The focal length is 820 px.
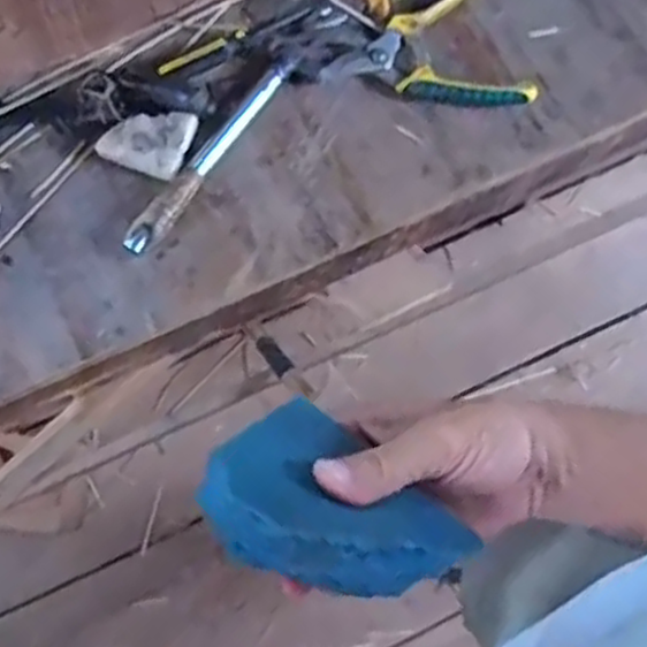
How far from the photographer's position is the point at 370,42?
735 millimetres

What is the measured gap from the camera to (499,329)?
54.87 inches

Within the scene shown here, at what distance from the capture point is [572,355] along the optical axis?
145.1 centimetres

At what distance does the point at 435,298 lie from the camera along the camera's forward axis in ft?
3.87

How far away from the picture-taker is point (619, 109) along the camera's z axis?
0.74 m

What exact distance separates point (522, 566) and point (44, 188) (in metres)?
0.52

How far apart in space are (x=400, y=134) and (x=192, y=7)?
0.714ft

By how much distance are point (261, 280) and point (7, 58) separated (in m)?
0.29

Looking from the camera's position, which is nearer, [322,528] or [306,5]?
[322,528]

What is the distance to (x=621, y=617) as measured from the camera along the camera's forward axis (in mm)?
457

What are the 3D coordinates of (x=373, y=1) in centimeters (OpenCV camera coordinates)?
(4.3, -28.4, 73.6)

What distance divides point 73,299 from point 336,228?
8.86 inches

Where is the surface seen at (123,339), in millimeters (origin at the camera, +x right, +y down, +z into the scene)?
(-161, 13, 651)

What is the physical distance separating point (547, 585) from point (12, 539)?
0.84 meters

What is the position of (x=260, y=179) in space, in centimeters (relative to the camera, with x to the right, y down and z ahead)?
(-5.4, -12.3, 70.1)

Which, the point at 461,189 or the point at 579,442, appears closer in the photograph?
the point at 579,442

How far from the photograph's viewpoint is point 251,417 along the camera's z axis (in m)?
1.36

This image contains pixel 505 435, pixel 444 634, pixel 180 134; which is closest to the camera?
pixel 505 435

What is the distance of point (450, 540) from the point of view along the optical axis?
384mm

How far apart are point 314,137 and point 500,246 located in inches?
31.03

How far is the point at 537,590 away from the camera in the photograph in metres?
0.72

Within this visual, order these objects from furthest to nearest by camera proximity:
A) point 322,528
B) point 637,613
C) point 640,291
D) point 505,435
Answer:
point 640,291 → point 637,613 → point 505,435 → point 322,528

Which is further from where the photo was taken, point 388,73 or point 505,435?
point 388,73
